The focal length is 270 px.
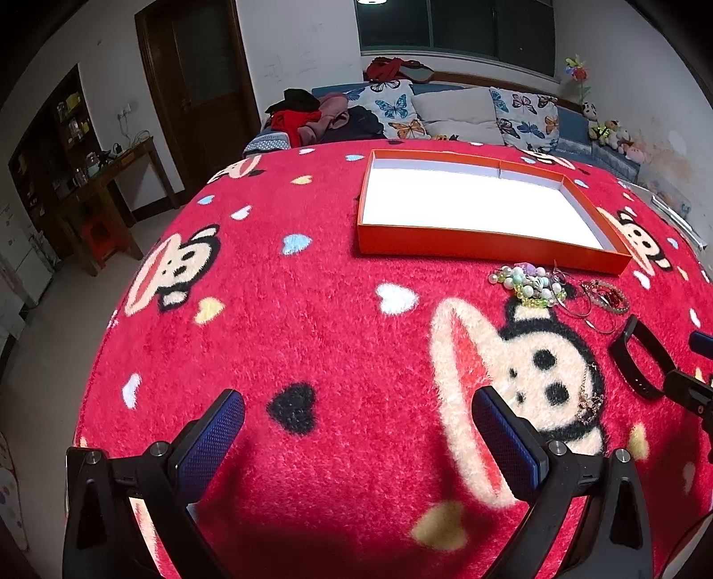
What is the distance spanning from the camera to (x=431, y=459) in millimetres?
127

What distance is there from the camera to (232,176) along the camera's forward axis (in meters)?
0.420

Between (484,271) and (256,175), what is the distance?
1.271ft

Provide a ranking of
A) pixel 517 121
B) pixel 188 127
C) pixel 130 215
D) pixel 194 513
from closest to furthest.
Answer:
pixel 194 513, pixel 517 121, pixel 188 127, pixel 130 215

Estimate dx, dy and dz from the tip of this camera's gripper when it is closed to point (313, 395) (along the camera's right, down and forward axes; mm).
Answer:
(-26, 17, 28)

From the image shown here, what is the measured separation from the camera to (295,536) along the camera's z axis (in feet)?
0.343

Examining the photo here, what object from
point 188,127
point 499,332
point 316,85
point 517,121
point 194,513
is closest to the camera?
point 194,513

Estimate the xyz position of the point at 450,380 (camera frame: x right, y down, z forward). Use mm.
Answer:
(56, 43, 156)

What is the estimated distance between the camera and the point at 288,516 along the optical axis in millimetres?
112

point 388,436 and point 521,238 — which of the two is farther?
point 521,238

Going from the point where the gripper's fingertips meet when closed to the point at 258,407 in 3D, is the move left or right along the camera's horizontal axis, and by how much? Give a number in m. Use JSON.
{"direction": "left", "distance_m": 0.061}

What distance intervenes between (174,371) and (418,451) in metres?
0.183

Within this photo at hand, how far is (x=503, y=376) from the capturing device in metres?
0.152

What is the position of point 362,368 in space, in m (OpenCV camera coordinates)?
(0.003, 0.036, 0.167)

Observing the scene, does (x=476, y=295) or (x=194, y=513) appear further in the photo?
(x=476, y=295)

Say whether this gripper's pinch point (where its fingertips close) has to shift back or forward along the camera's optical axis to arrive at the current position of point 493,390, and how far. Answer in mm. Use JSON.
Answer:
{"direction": "back", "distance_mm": 33}

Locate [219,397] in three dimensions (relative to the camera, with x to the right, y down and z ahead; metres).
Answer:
(-0.056, 0.035, 0.097)

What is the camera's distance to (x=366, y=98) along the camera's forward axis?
130.4 cm

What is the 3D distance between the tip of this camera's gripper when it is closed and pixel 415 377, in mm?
46

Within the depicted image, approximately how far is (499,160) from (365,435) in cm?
37.3

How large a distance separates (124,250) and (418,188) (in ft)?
7.921

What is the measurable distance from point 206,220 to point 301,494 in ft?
1.140

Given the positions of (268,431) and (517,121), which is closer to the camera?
(268,431)

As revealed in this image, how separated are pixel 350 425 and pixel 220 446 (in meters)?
0.078

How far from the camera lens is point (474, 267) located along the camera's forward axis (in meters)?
0.215

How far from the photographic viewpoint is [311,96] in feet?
3.851

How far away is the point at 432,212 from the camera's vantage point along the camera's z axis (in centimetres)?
26.5
